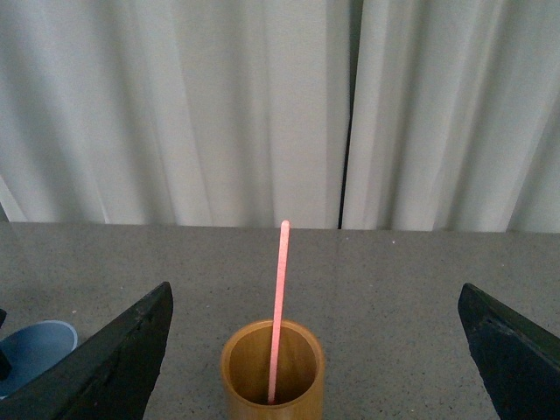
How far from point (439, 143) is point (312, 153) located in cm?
20.5

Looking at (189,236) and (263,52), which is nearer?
(263,52)

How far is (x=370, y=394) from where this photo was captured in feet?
1.222

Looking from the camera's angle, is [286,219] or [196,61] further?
[286,219]

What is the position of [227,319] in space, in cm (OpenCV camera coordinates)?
(-7.2, 14.2, 46.9)

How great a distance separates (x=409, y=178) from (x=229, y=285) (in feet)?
1.186

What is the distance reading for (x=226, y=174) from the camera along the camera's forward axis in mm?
621

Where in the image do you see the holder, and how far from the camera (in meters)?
(298, 374), 0.302 meters

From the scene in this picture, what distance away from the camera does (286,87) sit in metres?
0.529

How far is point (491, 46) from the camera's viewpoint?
0.506 meters

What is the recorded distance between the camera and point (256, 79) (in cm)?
55.1

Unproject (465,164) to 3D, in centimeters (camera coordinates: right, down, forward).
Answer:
(33.0, -8.8, 61.6)

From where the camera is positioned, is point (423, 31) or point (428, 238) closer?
point (423, 31)

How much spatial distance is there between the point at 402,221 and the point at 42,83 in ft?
2.260

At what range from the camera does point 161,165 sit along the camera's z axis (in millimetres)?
665

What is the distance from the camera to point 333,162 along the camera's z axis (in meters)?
0.597

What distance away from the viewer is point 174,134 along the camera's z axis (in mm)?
581

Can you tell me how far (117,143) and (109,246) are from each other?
0.184 metres
